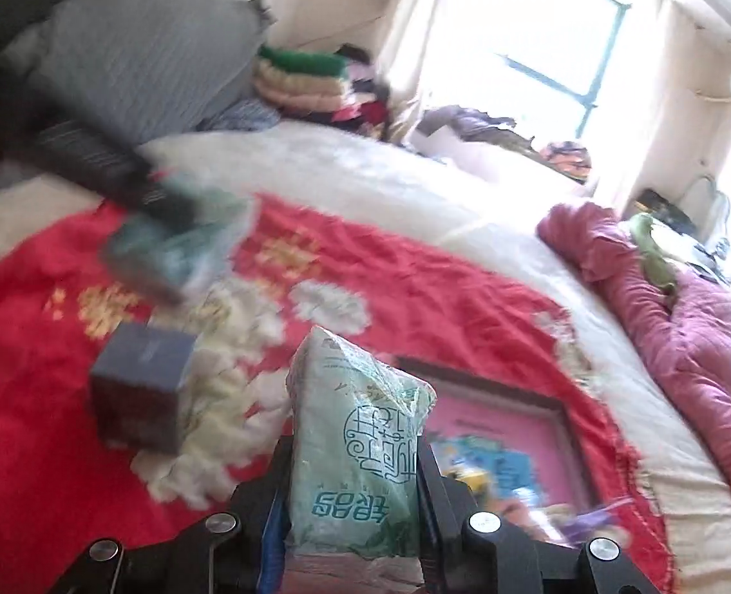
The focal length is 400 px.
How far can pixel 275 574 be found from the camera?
0.218 ft

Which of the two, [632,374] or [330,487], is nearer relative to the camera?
[330,487]

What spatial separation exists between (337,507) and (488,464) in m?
0.301

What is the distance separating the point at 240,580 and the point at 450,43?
3839 mm

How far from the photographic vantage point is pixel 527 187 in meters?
2.900

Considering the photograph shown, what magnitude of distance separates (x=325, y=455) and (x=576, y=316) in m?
0.805

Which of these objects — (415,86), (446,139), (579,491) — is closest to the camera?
(579,491)

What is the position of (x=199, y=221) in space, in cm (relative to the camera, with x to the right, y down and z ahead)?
(-7.9, -3.8, 17.8)

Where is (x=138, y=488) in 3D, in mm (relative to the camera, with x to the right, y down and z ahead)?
(-164, 133, 226)

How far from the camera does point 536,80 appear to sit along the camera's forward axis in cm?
306.8

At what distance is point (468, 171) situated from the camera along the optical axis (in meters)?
2.900

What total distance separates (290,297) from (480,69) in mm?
3514

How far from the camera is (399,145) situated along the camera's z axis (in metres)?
2.555

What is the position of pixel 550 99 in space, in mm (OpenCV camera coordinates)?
(1726, -1910, 3136)

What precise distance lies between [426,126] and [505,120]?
71.4cm

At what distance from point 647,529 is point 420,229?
72.5cm

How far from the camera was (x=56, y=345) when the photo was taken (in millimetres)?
298

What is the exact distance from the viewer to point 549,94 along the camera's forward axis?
122.44 inches

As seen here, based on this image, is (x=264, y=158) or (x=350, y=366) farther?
(x=264, y=158)

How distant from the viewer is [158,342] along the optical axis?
0.277 meters

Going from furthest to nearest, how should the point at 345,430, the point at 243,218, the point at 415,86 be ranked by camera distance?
the point at 415,86 > the point at 243,218 > the point at 345,430

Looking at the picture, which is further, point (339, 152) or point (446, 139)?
point (446, 139)

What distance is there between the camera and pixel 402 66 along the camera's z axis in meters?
2.398
